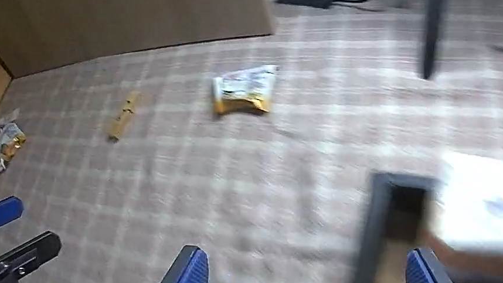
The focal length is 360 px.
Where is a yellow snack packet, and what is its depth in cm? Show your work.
Location: (244, 89)
Edge pixels: (211, 93), (273, 88)
Size in pixels = sqrt((273 - 211)^2 + (93 - 88)^2) = 62 px
Real size ≈ 6.3 cm
Depth = focal length * real size / size in pixels = 360 * 6.3 / 62 = 36.6 cm
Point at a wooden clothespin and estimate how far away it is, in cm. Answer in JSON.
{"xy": [127, 108], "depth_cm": 37.6}
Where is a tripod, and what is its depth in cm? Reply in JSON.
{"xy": [436, 9], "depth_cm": 28.1}
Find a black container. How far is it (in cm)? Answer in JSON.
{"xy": [371, 220], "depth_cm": 22.1}
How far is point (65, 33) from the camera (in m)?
0.422
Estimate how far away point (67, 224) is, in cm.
33.6
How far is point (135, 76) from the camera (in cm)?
41.3
